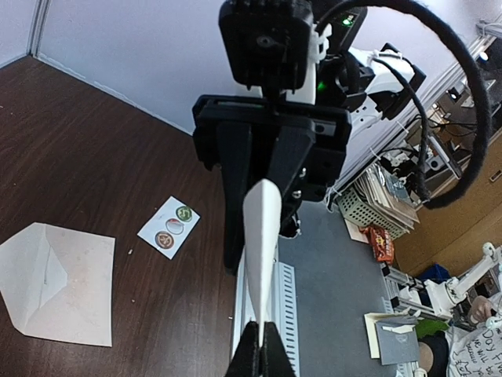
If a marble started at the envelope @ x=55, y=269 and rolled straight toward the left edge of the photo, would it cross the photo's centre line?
no
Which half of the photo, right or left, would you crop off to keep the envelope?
right
